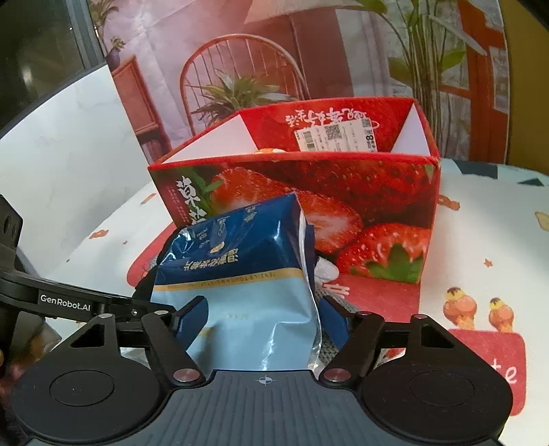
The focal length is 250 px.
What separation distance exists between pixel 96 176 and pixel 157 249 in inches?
38.43

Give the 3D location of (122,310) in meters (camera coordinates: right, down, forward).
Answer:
(-0.130, 0.069, 0.207)

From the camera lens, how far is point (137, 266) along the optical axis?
0.36 meters

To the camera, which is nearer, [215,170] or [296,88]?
[215,170]

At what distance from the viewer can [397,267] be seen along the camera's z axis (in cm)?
21.2

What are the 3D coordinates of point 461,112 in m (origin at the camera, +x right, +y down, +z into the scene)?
(0.444, -0.278, 0.388)

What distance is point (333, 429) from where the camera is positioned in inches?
1.51

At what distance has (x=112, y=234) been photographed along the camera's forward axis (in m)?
0.48

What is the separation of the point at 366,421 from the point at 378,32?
0.63 m

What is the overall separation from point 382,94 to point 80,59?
1430 mm

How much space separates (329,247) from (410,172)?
0.11 metres

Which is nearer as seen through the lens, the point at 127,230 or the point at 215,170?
the point at 215,170

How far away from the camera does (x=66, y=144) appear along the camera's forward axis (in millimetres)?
894

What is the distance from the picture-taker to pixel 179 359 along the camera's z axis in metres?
0.06

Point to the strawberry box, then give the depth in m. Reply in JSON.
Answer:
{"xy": [343, 191], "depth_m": 0.190}

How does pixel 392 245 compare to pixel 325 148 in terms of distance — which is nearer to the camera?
pixel 392 245

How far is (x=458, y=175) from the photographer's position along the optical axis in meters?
0.33

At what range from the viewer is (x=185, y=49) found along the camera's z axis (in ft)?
1.92
